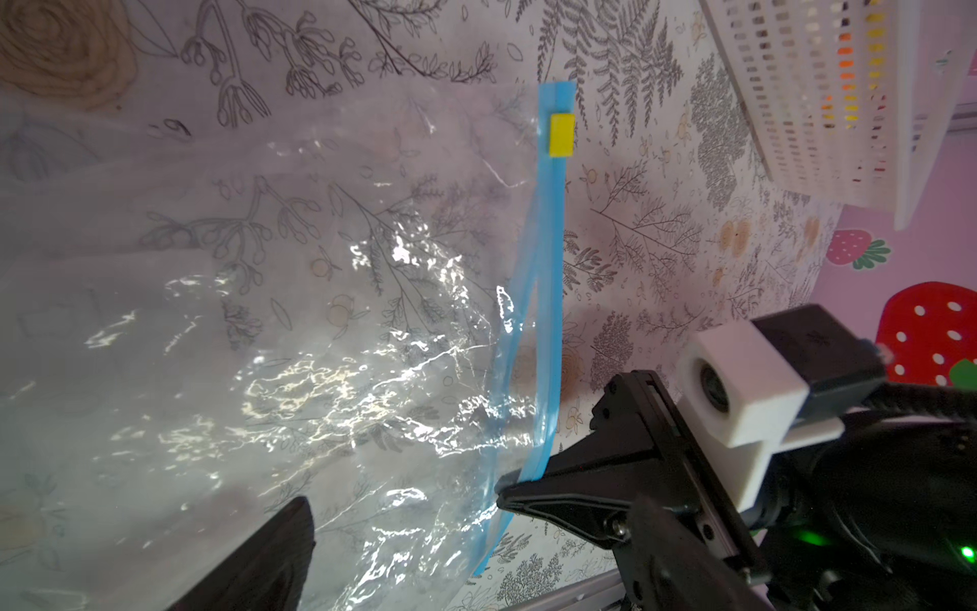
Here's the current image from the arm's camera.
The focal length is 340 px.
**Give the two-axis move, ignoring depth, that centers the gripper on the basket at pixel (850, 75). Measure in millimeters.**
250 right; 121 up

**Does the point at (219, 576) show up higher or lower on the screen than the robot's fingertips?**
lower

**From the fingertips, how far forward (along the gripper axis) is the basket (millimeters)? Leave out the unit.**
204

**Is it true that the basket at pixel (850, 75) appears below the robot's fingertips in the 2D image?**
no

